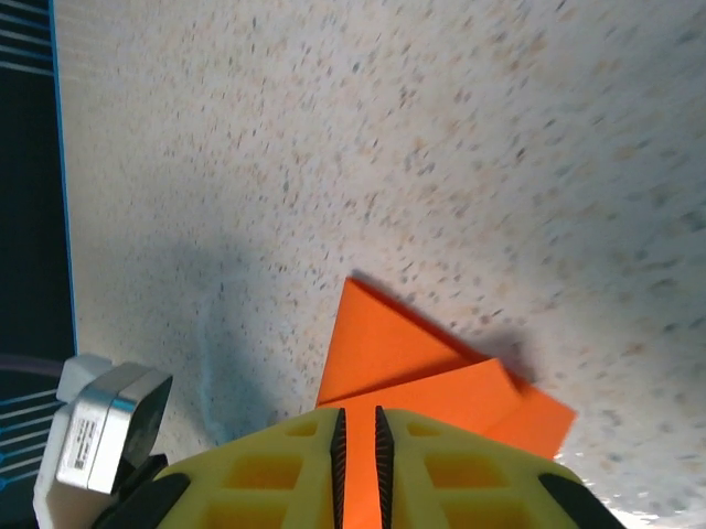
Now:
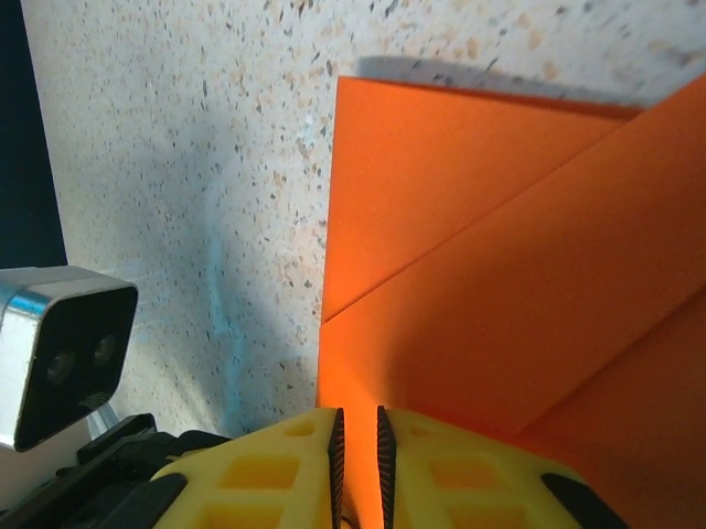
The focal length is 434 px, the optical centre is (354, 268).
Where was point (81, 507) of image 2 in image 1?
out of view
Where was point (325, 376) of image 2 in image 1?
hidden
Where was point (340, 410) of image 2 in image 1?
on the gripper
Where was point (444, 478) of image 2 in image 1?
on the gripper
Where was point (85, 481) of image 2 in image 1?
out of view
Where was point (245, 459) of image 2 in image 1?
on the gripper
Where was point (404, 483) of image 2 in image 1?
on the gripper
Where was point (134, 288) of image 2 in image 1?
moved
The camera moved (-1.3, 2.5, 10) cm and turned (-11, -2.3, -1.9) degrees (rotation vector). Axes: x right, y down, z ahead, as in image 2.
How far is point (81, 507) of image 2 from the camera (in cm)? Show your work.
Match in image 1: out of view, so can't triangulate
Depth ≈ 12.4 cm
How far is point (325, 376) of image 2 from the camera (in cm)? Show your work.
Match in image 1: hidden, so can't triangulate
Depth ≈ 12.6 cm
